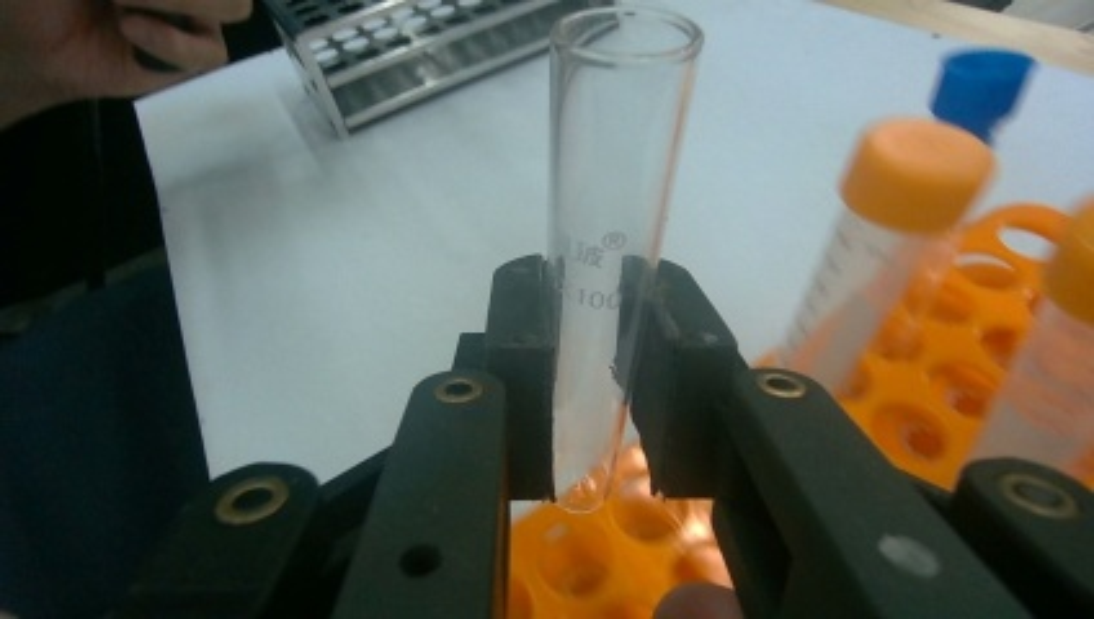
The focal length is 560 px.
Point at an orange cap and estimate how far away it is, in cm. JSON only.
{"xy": [922, 168], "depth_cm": 8.9}
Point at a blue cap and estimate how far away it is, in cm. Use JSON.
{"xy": [981, 81], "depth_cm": 11.2}
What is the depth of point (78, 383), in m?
0.317
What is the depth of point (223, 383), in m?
0.257
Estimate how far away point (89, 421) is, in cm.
29.9
